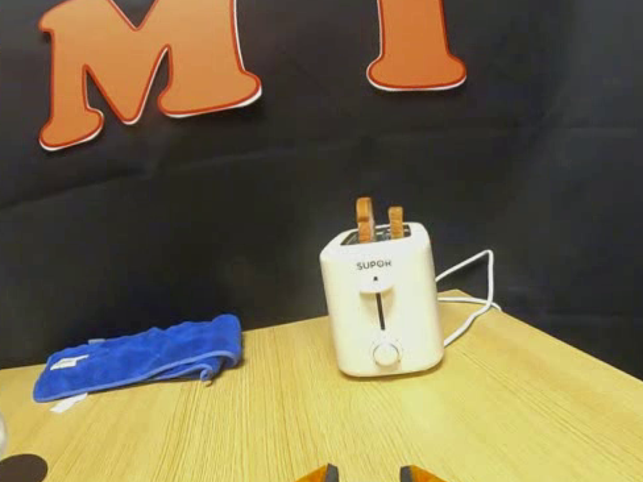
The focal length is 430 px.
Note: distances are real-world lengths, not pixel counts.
direct distance pixel [3, 286]–pixel [124, 94] - 17.4 in.
true distance pixel [239, 290] to pixel [339, 469] - 17.5 in.
pixel [587, 131] depth - 23.2 in.
